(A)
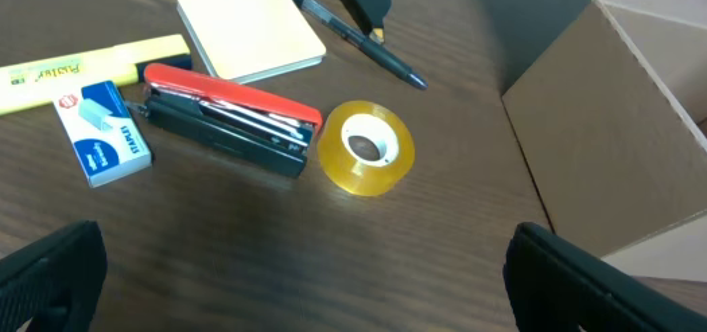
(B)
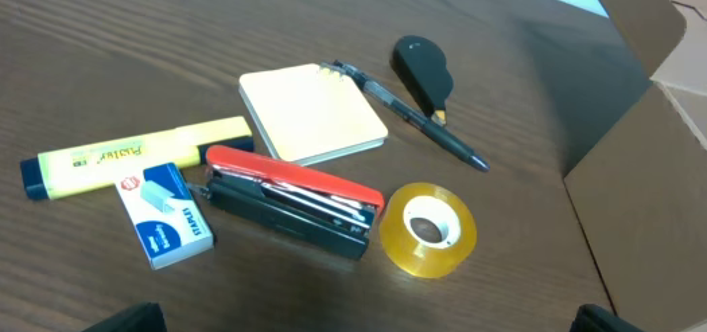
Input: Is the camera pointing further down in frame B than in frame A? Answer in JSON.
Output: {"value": "no"}
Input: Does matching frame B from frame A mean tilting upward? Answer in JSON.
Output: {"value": "yes"}
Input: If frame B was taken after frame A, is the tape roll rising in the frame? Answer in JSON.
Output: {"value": "no"}
